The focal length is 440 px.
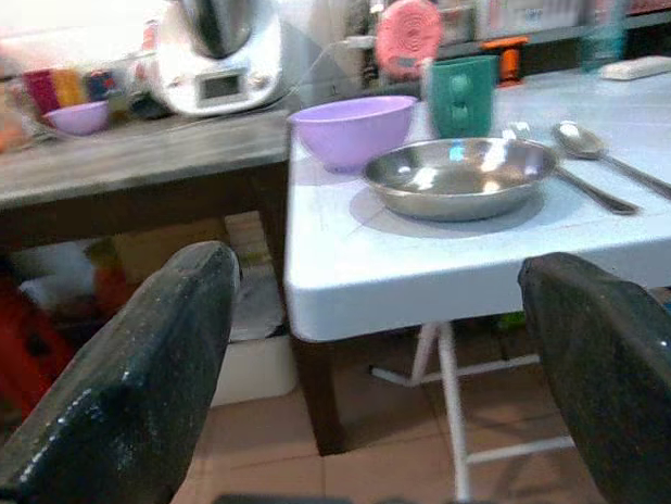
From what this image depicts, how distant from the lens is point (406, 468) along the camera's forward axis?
93.2cm

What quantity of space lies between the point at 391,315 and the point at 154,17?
1.195 meters

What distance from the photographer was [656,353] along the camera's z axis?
6.2 cm

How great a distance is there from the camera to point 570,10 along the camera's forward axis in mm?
909

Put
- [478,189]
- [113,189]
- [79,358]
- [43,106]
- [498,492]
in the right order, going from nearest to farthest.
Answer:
[79,358] < [478,189] < [113,189] < [498,492] < [43,106]

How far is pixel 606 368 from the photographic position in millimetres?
71

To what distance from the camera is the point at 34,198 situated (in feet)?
2.066

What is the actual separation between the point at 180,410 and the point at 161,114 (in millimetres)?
1199

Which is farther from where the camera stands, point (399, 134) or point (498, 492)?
point (498, 492)

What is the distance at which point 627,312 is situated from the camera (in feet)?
0.230

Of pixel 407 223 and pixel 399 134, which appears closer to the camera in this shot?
pixel 407 223

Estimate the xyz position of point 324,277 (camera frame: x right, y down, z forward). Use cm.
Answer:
(-0.8, 1.7, 29.5)

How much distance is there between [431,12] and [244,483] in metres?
1.050

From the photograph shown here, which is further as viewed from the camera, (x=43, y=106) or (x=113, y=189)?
(x=43, y=106)

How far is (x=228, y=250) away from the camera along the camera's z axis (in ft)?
0.325

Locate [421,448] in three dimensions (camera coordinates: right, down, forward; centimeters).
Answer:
(18.9, 43.0, 97.1)

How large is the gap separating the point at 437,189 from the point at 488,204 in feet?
0.305

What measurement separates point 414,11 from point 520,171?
1.995 ft

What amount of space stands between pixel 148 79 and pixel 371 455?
3.513 ft

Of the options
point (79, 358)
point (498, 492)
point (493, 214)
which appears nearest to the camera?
point (79, 358)

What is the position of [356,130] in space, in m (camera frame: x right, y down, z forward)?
(0.021, -0.121, 0.436)

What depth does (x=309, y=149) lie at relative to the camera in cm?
49.0

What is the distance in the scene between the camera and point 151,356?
6.3 centimetres
